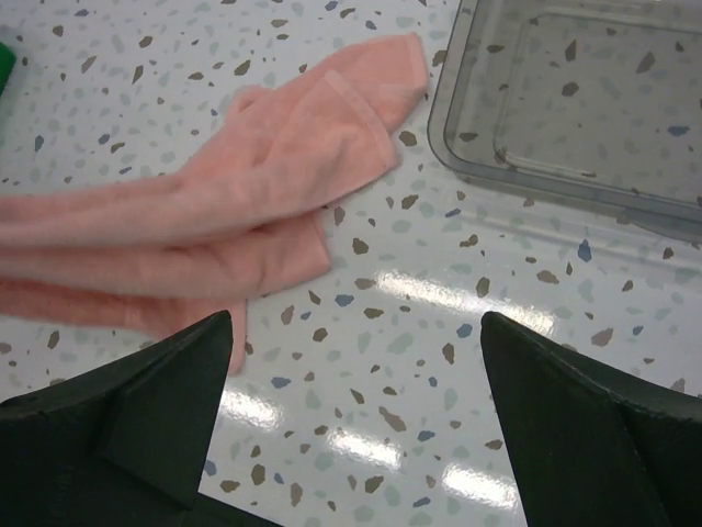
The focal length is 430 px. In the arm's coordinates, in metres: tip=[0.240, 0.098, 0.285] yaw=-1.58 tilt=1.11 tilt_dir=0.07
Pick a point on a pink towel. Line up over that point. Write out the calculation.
Pink towel: at (147, 255)
Where the gripper would land: (401, 354)
Gap right in the image ≈ -0.263 m
Gap up in the image ≈ 0.103 m
Image right, in the arm's axes = (cos(yaw), sin(yaw)) = (cos(-1.58), sin(-1.58)) = (-0.009, -1.000)
Image up, in the arm's axes = (-sin(yaw), cos(yaw)) = (1.000, -0.009)
Move = gap right × image right + gap up × image up = -0.263 × (-0.009, -1.000) + 0.103 × (1.000, -0.009) = (0.105, 0.262) m
Target = tip + move = (0.240, 0.098) + (0.105, 0.262) = (0.345, 0.360) m
Length of the move = √(0.105² + 0.262²) = 0.282 m
Lined up before moving (within 0.02 m)? 0.282 ≥ 0.02, so no
